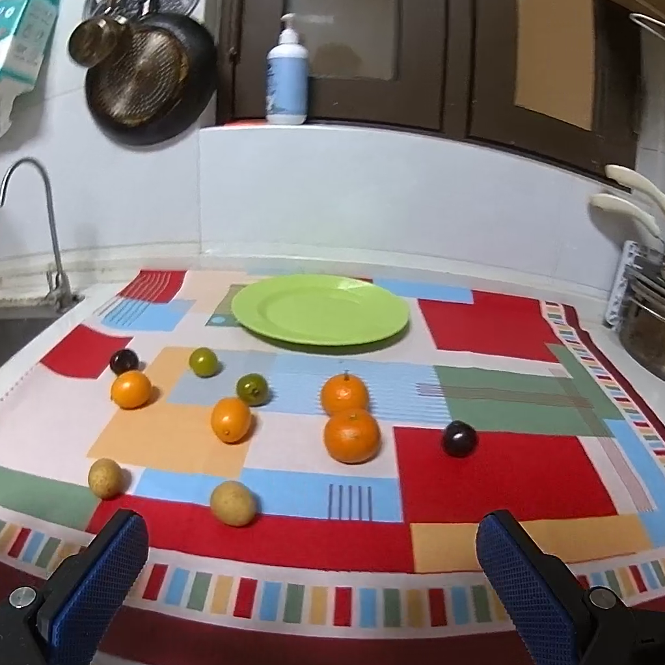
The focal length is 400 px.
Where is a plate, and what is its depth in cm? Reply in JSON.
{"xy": [318, 308], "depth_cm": 51.0}
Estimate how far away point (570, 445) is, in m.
0.312
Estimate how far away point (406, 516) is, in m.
0.250
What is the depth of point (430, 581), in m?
0.209
